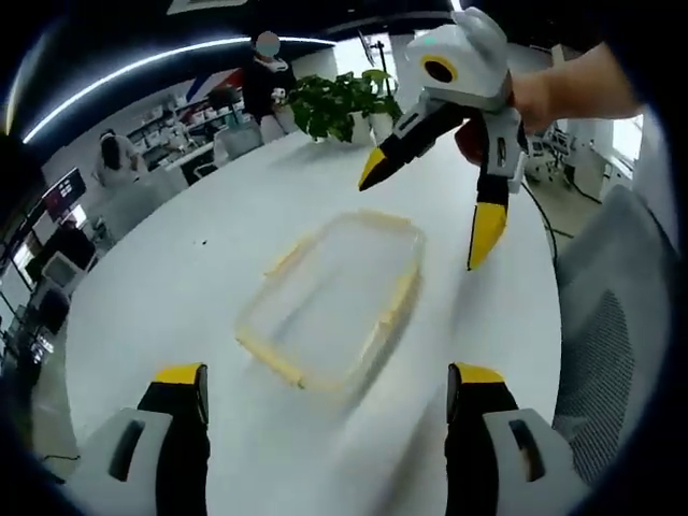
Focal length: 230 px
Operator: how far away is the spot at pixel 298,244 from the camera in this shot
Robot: I'd say 339 mm.
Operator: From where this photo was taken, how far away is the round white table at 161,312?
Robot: I'd say 285 mm.
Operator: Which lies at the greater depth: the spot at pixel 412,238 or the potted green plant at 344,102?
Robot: The farther one is the potted green plant at 344,102.
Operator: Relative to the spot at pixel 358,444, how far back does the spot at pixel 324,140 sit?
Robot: Looks like 727 mm.
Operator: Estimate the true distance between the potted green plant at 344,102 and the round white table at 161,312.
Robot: Just about 686 mm.
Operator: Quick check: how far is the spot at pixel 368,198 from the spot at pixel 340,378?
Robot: Estimated: 319 mm.
